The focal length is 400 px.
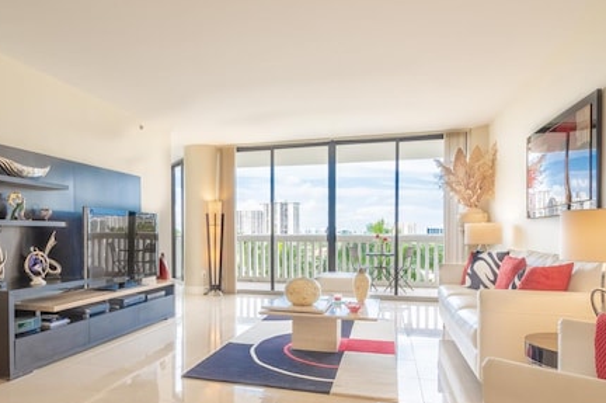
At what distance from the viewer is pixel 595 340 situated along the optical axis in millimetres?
1395

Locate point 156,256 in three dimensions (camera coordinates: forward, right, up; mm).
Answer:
(4437, -1677, -628)

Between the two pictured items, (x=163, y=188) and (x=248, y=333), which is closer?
(x=248, y=333)

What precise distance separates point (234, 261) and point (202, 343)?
116 inches

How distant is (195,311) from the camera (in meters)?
5.02

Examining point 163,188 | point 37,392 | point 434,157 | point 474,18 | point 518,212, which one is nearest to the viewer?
point 37,392

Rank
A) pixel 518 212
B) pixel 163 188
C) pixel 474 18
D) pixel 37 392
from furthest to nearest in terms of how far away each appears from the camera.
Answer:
pixel 163 188
pixel 518 212
pixel 474 18
pixel 37 392

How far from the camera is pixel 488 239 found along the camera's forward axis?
16.1ft

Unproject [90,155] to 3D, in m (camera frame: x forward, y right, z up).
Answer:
(4.11, -2.24, 0.48)

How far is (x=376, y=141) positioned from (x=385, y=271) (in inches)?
82.6

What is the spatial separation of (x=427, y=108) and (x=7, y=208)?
4.41 metres

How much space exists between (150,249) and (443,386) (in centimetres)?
322

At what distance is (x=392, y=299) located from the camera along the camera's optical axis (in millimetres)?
5911

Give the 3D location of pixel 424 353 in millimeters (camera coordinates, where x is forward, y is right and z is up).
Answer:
(3438, 1018, -1294)

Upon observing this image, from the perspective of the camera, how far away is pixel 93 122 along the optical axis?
4.19 metres

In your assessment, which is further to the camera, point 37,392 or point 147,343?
point 147,343

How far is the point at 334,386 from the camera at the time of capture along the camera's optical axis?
2.58 metres

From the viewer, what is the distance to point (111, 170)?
14.1 feet

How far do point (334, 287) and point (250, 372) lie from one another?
2.66m

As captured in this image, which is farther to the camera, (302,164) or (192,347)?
(302,164)

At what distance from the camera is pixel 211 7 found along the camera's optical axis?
2.64 metres

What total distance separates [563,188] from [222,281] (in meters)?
4.81

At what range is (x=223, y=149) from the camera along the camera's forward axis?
6.68 m
